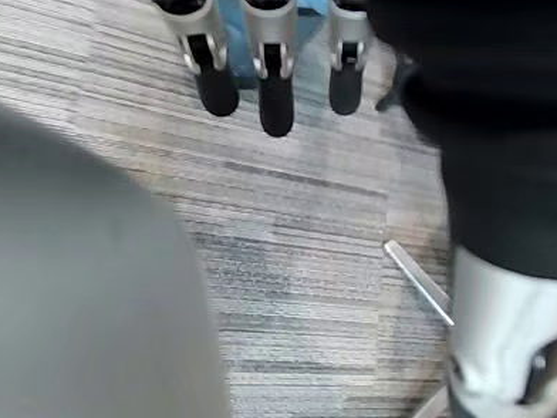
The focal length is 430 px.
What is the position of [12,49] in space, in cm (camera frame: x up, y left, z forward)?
(19.1, 31.5, 54.6)

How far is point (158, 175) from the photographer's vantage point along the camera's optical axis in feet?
1.89

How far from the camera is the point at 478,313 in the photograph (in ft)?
0.22

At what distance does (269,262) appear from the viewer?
1.984 feet

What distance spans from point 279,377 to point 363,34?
544mm

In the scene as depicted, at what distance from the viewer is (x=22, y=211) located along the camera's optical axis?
14.0 cm

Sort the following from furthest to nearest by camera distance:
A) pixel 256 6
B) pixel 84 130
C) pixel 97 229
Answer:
1. pixel 84 130
2. pixel 97 229
3. pixel 256 6

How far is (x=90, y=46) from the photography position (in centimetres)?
57.2

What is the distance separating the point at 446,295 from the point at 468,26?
70.9cm

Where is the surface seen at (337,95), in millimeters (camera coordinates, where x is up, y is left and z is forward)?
(47, -25, 174)

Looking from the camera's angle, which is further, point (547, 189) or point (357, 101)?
point (357, 101)

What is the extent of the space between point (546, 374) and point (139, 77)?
59.9cm

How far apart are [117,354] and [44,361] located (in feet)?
0.08

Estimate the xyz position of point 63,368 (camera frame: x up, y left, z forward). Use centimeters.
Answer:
(-4.3, 5.7, 12.2)

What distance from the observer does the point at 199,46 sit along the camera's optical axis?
0.14 metres

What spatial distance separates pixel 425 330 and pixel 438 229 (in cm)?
16.6

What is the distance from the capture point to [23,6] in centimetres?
55.6

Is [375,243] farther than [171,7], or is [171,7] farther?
[375,243]

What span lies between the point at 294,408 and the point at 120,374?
51.2cm

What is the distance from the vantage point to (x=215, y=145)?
60.3cm

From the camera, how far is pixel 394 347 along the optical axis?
2.123 feet

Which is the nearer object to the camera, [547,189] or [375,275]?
[547,189]

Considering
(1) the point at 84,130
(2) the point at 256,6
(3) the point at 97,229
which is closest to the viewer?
(2) the point at 256,6
